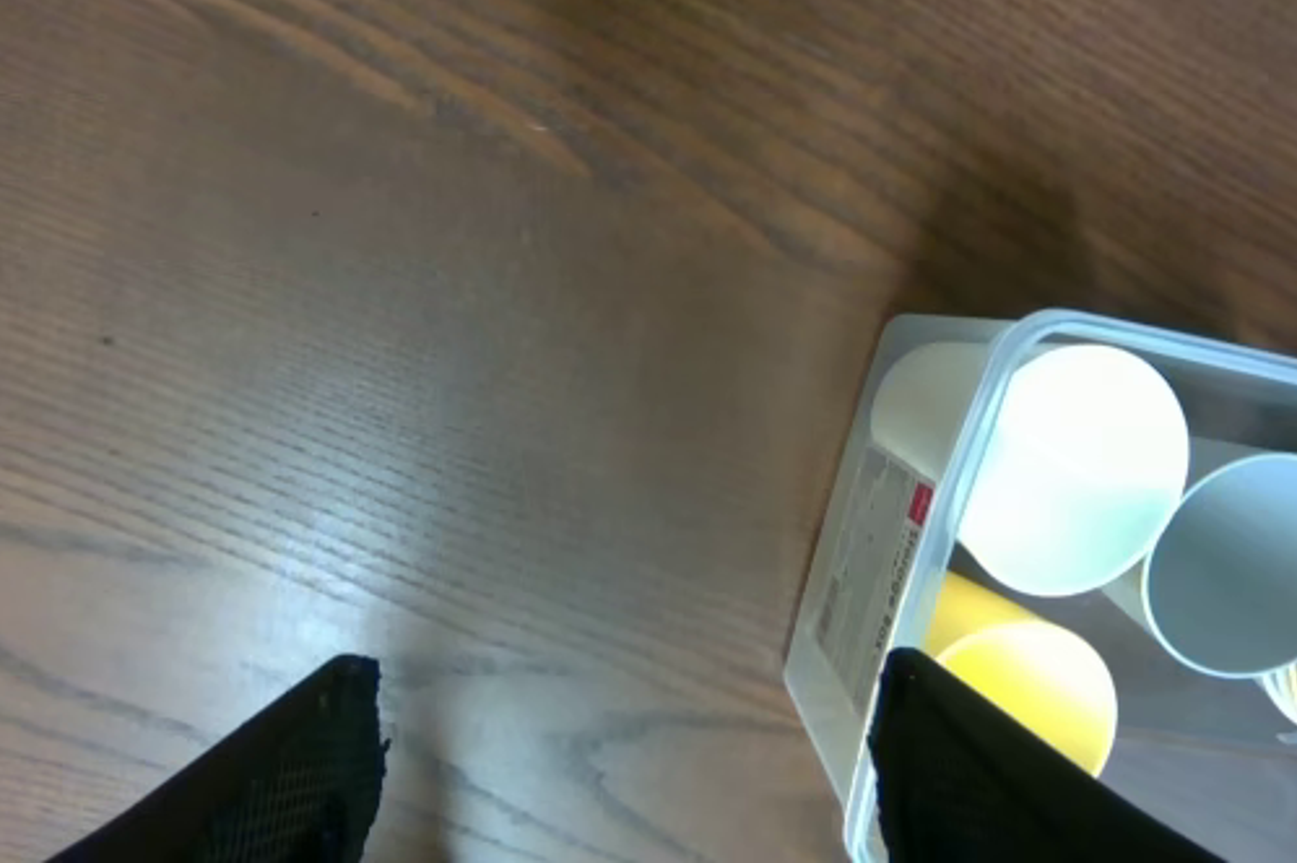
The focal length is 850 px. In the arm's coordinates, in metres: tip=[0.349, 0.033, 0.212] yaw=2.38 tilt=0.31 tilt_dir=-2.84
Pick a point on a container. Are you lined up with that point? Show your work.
Container: at (1222, 770)
Spot straight below the gripper: (513, 377)
Error right in the image ≈ 0.333 m
Error up in the image ≈ -0.195 m
Image right, in the arm's axes = (cos(yaw), sin(yaw)) = (cos(2.38), sin(2.38)) = (-0.724, 0.690)
Image up, in the arm's axes = (-sin(yaw), cos(yaw)) = (-0.690, -0.724)
Move = error right × image right + error up × image up = 0.333 × (-0.724, 0.690) + (-0.195) × (-0.690, -0.724) = (-0.107, 0.371) m
Target = tip + move = (0.349, 0.033) + (-0.107, 0.371) = (0.242, 0.404) m
Distance to move = √((-0.107)² + 0.371²) = 0.386 m
Lined up (within 0.02 m)? 0.386 ≥ 0.02, so no
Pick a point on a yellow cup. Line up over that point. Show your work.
Yellow cup: at (1022, 658)
Spot straight below the gripper: (513, 377)
Error right in the image ≈ 0.157 m
Error up in the image ≈ -0.081 m
Image right, in the arm's axes = (cos(yaw), sin(yaw)) = (cos(2.38), sin(2.38)) = (-0.724, 0.690)
Image up, in the arm's axes = (-sin(yaw), cos(yaw)) = (-0.690, -0.724)
Move = error right × image right + error up × image up = 0.157 × (-0.724, 0.690) + (-0.081) × (-0.690, -0.724) = (-0.058, 0.167) m
Target = tip + move = (0.349, 0.033) + (-0.058, 0.167) = (0.291, 0.200) m
Distance to move = √((-0.058)² + 0.167²) = 0.177 m
Lined up before the move (within 0.02 m)? 0.177 ≥ 0.02, so no
